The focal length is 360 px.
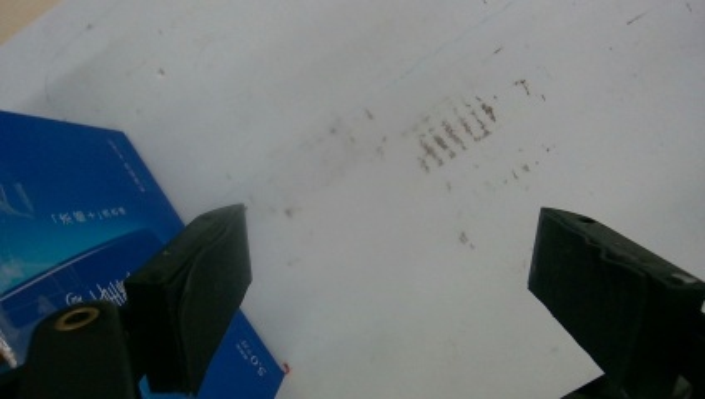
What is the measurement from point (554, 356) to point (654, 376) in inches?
11.02

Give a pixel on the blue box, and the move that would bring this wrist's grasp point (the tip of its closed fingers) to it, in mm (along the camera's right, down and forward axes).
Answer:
(75,241), offset (-158, 15, 77)

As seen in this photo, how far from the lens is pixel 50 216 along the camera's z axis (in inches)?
7.31

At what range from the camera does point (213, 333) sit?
0.079m

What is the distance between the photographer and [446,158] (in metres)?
0.291

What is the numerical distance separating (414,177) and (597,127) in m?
0.150

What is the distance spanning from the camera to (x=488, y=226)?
294 millimetres

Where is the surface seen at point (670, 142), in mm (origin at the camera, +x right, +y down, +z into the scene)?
(252, -46, 284)

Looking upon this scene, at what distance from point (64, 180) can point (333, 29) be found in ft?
0.696

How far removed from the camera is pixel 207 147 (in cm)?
29.7

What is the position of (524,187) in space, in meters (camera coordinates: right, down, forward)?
(0.139, -0.010, 0.291)

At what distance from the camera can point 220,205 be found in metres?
0.300

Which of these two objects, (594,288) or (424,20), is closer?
(594,288)

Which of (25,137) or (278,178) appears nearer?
(25,137)

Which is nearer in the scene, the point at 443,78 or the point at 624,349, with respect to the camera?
the point at 624,349

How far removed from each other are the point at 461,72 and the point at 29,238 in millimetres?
291

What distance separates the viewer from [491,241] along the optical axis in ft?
0.968

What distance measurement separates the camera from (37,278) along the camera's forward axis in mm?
162
